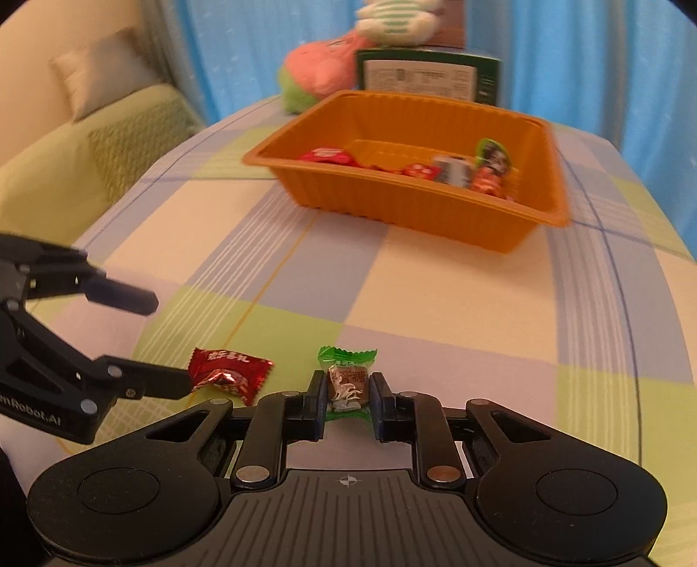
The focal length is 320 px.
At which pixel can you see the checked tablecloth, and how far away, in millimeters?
(458, 305), 217 millimeters

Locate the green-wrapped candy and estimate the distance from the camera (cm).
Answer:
[347,384], 13.4 cm

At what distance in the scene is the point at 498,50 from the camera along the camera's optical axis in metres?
0.46

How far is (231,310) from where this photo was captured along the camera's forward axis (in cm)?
23.3

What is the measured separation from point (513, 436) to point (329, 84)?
0.52m

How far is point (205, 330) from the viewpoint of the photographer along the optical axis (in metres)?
0.22

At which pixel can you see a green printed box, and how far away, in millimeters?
[429, 81], 362 millimeters

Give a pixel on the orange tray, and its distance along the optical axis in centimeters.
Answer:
(418, 210), 24.5 centimeters

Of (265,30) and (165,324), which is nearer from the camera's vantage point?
(165,324)

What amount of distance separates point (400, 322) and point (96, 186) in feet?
4.35

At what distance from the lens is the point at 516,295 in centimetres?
21.8

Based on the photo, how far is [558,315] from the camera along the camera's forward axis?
0.664 feet

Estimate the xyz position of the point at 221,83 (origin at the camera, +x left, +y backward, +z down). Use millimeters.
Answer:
(512, -1040, -884)

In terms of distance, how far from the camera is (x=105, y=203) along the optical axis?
100.4 cm

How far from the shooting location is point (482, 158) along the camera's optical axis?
280 millimetres

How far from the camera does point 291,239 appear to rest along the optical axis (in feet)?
0.92

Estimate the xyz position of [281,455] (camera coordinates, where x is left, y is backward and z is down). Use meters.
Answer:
(0.014, -0.064, 0.034)

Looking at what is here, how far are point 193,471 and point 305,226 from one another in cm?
25.8

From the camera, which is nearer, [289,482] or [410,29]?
[289,482]

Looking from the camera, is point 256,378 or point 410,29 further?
point 410,29

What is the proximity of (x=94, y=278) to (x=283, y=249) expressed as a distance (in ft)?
0.51
